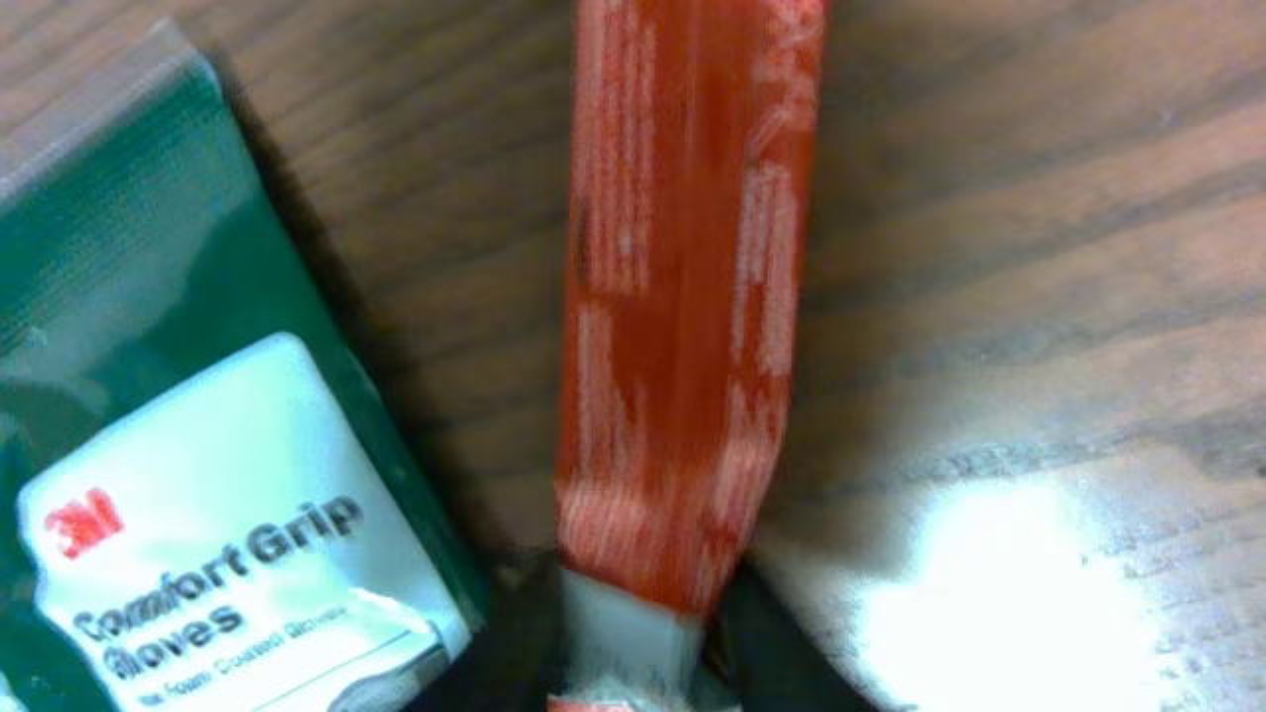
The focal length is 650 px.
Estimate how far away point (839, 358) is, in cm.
8.6
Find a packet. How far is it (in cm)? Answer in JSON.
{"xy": [697, 70], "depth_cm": 6.8}
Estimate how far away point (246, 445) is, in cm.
9.3
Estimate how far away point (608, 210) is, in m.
0.07
